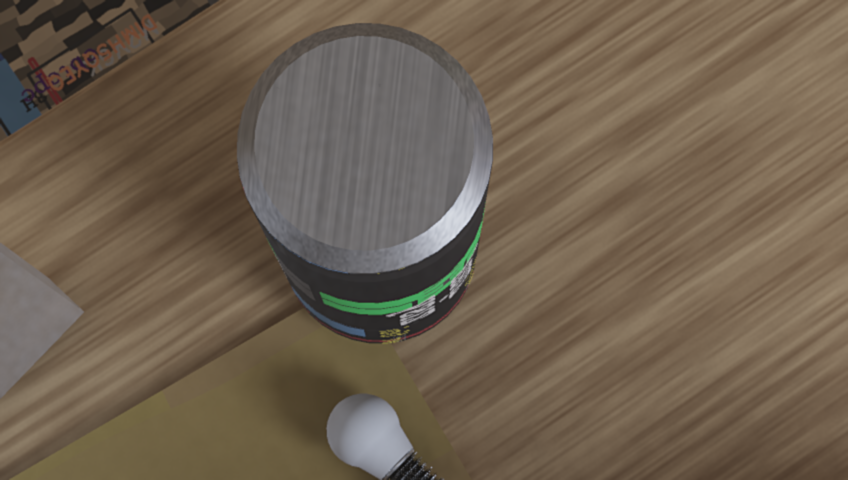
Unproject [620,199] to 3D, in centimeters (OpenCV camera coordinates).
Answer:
(5.5, -1.1, 51.1)

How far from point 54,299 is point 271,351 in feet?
0.210

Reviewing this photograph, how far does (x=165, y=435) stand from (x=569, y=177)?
133mm

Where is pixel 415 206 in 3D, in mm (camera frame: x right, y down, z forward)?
(-2, -7, 371)

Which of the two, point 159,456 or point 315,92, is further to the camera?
point 159,456

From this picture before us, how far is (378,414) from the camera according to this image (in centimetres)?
48.0

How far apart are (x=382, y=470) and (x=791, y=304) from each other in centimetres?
12.3

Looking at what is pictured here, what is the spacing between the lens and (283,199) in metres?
0.371

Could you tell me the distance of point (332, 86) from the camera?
375mm

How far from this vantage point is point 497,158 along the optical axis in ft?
1.682

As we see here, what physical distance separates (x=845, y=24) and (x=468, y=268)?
14.4cm

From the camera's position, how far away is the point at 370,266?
0.372m

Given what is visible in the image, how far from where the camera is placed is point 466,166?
37.2 centimetres

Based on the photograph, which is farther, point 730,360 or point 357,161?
point 730,360

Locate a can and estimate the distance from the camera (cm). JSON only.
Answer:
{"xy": [369, 177], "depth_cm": 37.2}

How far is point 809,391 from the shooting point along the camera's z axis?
1.645 ft

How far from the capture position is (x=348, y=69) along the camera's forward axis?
376 mm

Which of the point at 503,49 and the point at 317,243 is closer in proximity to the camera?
the point at 317,243
